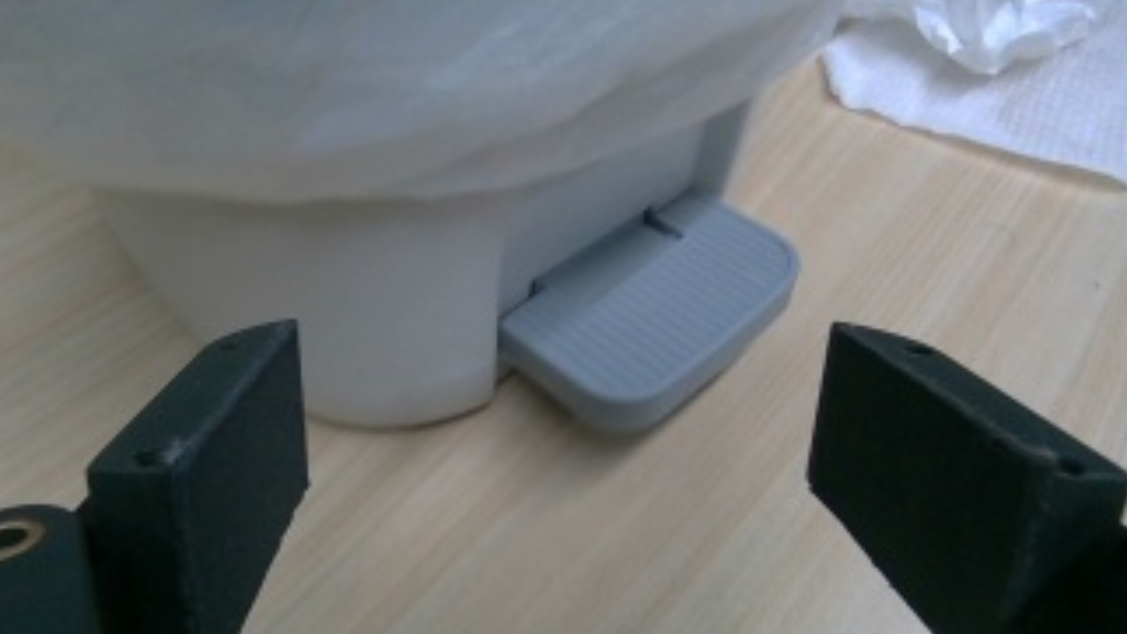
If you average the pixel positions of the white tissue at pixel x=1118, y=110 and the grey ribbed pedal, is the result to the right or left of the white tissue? left
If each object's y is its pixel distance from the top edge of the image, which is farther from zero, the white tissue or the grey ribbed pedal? the grey ribbed pedal
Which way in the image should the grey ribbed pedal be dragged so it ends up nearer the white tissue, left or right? right
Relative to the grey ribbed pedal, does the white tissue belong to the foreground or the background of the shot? the background
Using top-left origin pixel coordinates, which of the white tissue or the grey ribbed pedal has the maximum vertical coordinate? the grey ribbed pedal
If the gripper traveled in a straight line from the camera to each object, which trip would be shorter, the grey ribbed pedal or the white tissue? the grey ribbed pedal
